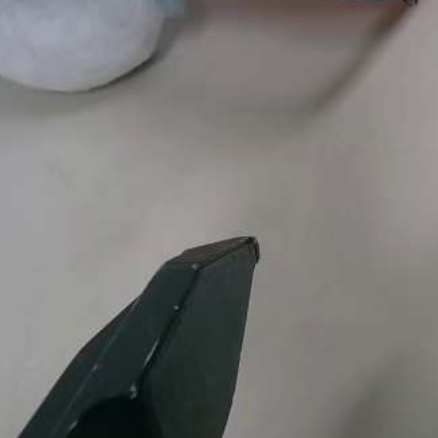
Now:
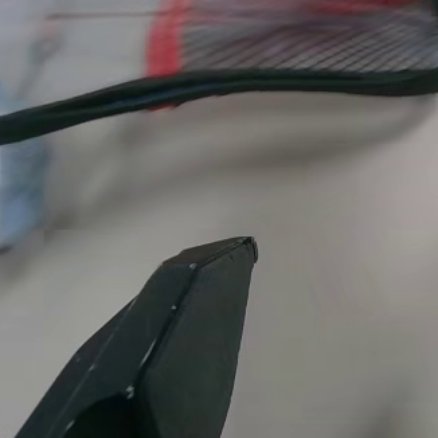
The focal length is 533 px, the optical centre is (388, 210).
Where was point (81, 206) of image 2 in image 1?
[194, 37]
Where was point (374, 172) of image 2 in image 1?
out of view
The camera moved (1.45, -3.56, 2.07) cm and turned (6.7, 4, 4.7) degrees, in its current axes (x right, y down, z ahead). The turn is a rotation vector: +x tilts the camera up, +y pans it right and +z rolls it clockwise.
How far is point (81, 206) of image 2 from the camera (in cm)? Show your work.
Match in image 1: (194, 37)
Lens distortion: too large to triangulate
Estimated depth: about 18.9 cm
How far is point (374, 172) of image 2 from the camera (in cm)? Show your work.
Match in image 1: out of view, so can't triangulate
Estimated depth: about 19.1 cm
